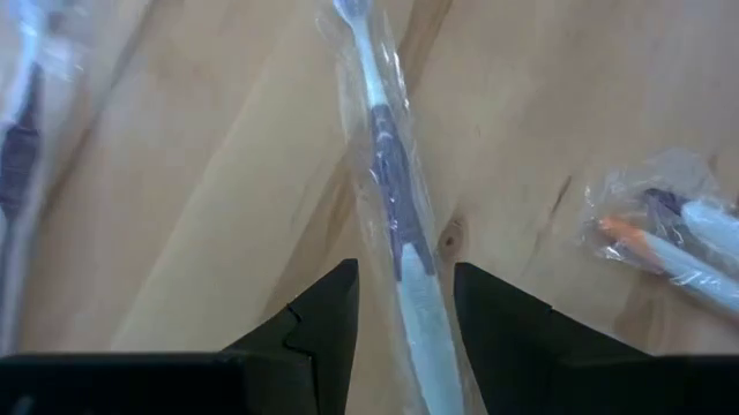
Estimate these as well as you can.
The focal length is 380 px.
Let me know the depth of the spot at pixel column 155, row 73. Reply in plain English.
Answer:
The estimated depth of the spot at pixel column 155, row 73 from the camera is 14.4 cm.
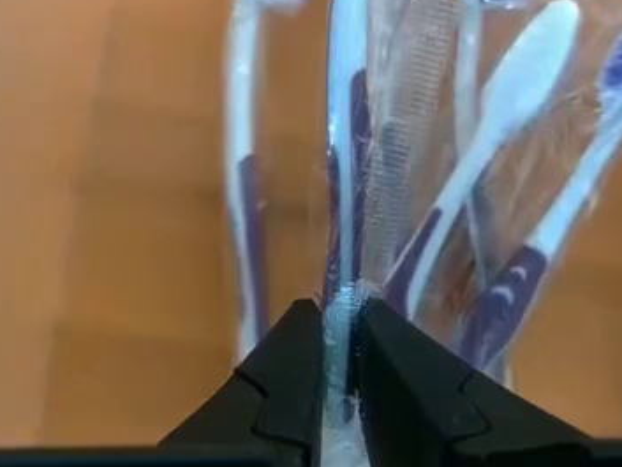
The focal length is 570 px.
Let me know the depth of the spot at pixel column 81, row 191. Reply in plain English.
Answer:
The estimated depth of the spot at pixel column 81, row 191 from the camera is 14.4 cm.
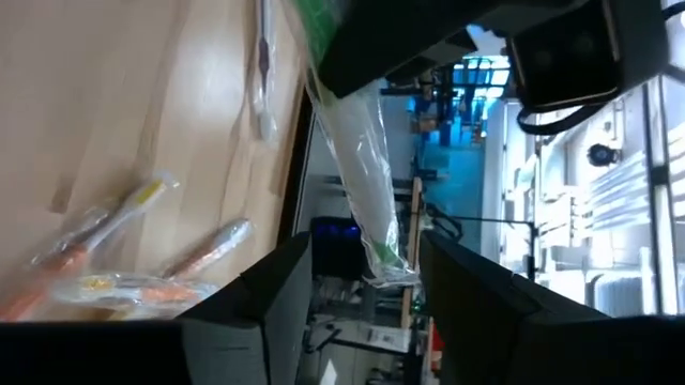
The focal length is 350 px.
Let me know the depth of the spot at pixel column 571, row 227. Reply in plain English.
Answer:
The estimated depth of the spot at pixel column 571, row 227 from the camera is 382.4 cm.
